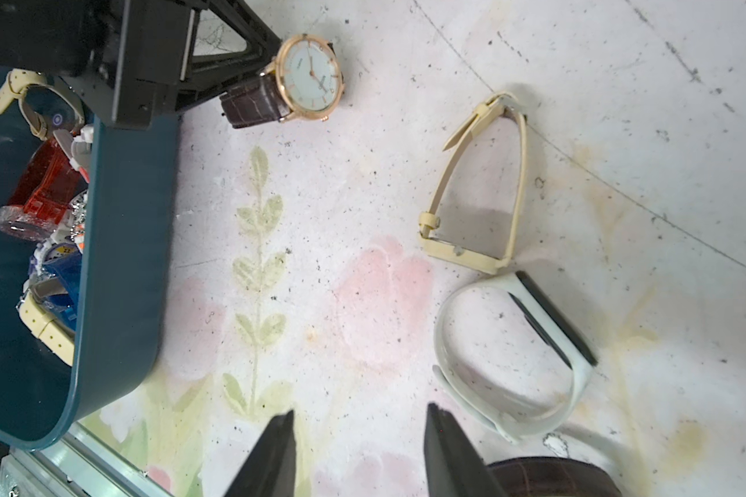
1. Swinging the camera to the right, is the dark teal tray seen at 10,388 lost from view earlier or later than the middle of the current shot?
earlier
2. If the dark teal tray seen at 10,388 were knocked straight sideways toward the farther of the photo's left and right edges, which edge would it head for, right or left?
right
